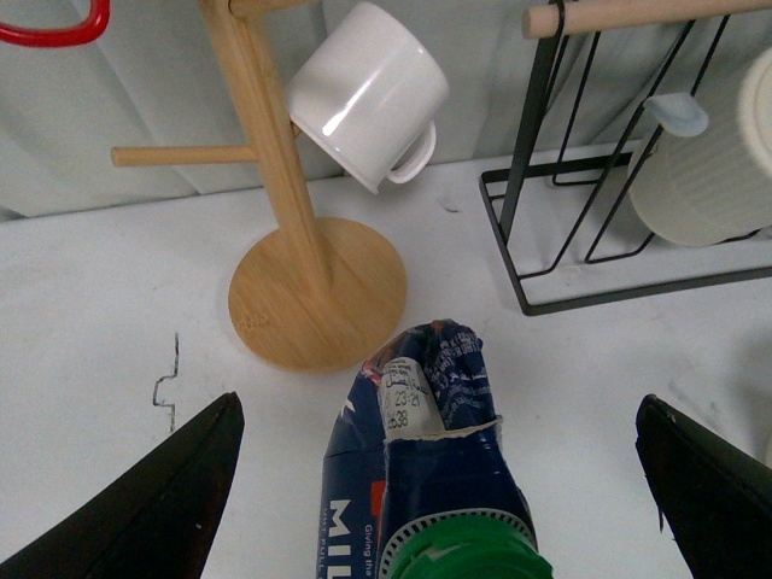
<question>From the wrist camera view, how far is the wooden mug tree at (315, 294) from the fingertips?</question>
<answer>Approximately 9.1 inches.</answer>
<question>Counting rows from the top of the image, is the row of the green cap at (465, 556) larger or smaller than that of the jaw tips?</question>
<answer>Larger.</answer>
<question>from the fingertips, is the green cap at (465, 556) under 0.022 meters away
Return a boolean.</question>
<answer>false</answer>
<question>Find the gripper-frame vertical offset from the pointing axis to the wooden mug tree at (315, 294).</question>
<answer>Down by 3.6 inches.</answer>
